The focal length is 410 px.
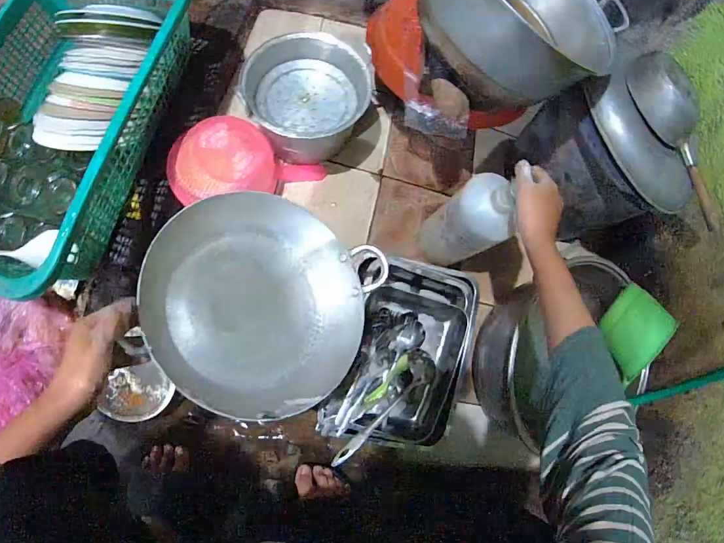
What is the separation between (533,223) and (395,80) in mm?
364

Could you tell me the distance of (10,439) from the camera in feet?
0.765

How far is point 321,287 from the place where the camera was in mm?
548

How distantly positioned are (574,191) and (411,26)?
41.4 centimetres

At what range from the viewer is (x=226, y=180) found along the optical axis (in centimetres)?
62.4

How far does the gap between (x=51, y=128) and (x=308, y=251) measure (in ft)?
1.466

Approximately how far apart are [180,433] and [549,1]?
0.989m

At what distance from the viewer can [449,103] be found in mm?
531

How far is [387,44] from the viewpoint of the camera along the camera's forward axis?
636 mm

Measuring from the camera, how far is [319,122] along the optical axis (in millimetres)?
702

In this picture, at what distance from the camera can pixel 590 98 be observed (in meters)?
0.498

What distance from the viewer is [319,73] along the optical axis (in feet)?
2.322

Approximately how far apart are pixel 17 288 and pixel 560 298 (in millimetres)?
656

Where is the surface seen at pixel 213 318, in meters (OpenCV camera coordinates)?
(-0.184, 0.060, 0.480)

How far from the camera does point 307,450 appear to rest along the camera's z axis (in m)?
0.702

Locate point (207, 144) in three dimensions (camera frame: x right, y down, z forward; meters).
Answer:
(-0.248, -0.210, 0.606)

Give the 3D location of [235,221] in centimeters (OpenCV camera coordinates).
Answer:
(-16.8, -6.7, 51.8)
